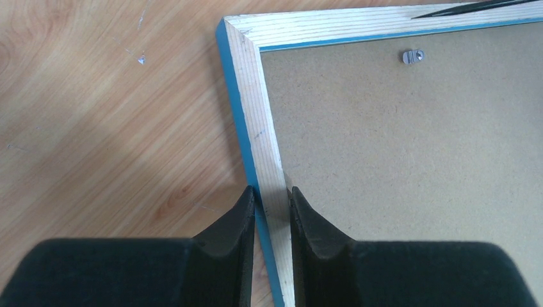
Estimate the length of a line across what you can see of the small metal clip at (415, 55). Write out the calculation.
Real size ≈ 1.4 cm
Endpoints: (403, 58), (424, 54)
Apparent size = √((424 - 403)² + (58 - 54)²) = 21 px
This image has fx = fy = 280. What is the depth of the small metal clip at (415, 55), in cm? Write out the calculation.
Distance from the camera = focal length · real size / apparent size = 280 · 1.4 / 21 = 18.7 cm
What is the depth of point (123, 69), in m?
0.125
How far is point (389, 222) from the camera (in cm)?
18.1
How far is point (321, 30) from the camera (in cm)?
14.8
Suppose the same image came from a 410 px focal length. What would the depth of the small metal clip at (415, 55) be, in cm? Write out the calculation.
Distance from the camera = focal length · real size / apparent size = 410 · 1.4 / 21 = 27.3 cm
